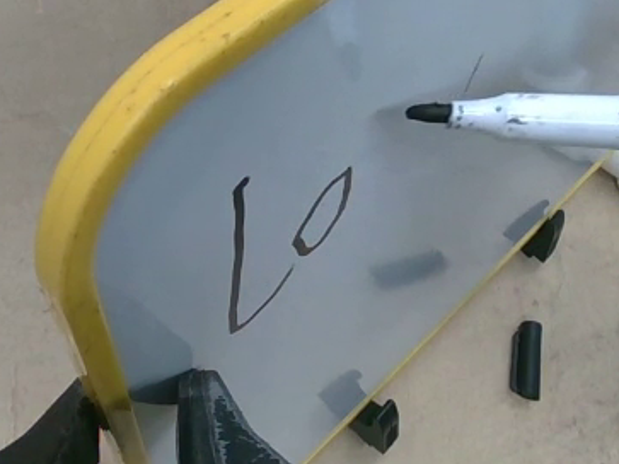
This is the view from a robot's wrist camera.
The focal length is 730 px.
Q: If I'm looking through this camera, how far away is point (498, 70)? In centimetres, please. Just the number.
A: 17.0
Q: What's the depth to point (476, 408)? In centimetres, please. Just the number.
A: 39.7
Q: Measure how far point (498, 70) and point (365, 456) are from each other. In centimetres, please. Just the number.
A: 24.4
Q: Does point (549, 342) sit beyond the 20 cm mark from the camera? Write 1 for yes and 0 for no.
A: 1
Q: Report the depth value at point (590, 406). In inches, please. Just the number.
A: 16.7
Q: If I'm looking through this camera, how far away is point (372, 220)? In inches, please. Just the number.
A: 6.7
